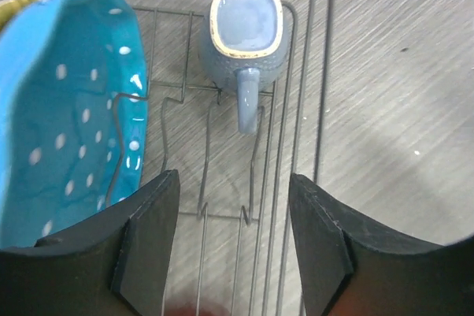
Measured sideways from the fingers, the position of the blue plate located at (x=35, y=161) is 9 cm left.
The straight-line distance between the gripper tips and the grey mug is 9 cm.
